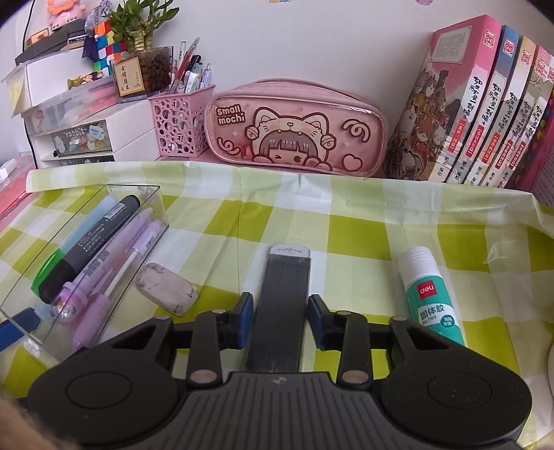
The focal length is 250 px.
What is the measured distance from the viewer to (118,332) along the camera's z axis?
0.477ft

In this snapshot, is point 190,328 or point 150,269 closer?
point 190,328

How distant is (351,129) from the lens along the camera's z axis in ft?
0.88

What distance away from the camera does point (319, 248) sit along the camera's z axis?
21.4 centimetres

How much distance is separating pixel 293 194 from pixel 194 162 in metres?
0.12

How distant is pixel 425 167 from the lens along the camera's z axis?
20.8cm

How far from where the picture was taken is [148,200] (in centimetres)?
19.4

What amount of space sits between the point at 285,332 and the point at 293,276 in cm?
3.9

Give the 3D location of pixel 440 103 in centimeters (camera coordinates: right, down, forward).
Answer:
(15.6, -13.1, 18.6)

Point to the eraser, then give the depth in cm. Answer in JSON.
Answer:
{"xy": [166, 289], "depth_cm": 16.5}

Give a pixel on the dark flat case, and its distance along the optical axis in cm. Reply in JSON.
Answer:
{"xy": [282, 305], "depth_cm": 14.6}

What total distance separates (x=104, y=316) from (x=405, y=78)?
1.399 feet

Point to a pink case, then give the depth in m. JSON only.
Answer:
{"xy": [294, 131], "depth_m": 0.278}

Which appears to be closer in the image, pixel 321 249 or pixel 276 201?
pixel 321 249

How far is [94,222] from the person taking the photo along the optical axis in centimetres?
17.6

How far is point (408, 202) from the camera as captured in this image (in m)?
0.22

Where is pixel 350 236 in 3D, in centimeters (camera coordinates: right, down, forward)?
(6.4, -0.3, 22.6)

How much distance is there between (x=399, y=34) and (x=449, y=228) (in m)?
0.26

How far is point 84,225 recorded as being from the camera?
16.7 cm

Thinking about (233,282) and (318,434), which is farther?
(233,282)

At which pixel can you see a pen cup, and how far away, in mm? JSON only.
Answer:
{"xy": [180, 127], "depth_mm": 326}
